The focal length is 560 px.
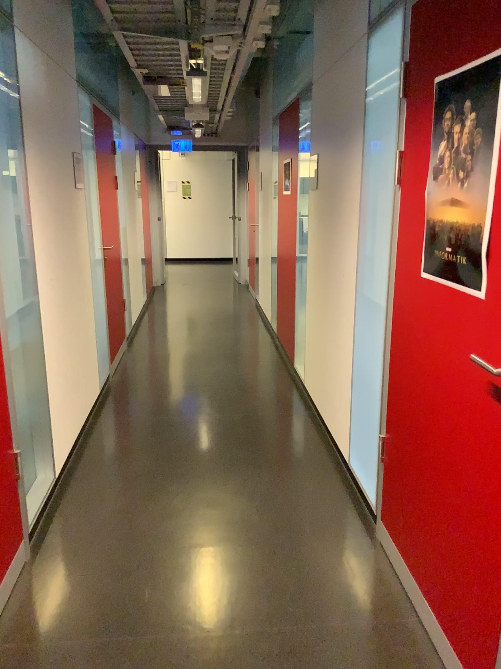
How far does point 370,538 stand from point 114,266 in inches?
116

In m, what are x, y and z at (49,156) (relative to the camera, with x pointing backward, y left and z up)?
(-2.75, 0.99, 0.84)

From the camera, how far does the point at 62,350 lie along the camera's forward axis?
2869 millimetres

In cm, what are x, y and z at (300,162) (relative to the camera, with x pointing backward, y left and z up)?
(-420, -38, 125)

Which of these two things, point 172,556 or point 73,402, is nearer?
point 172,556

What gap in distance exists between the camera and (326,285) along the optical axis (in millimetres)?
3324

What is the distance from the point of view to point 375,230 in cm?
241

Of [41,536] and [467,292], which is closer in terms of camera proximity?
[467,292]

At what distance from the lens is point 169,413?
378 cm

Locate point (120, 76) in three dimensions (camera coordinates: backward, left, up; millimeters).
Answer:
(-4059, 946, 1835)

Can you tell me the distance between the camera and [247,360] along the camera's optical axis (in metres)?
4.98

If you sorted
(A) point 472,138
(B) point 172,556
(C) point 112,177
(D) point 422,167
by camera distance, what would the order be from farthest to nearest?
(C) point 112,177
(B) point 172,556
(D) point 422,167
(A) point 472,138

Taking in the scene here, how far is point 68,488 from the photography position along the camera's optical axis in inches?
112

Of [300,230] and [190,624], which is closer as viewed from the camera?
[190,624]

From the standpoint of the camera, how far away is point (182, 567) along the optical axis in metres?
2.24

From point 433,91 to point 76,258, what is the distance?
7.29ft

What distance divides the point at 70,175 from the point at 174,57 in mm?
1135

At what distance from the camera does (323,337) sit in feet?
11.3

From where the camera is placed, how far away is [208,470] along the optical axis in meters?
3.03

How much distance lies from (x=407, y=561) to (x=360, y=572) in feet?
0.73

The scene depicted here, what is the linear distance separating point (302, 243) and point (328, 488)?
2.15 m

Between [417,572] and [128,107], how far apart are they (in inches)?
157

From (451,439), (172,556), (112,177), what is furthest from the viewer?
(112,177)
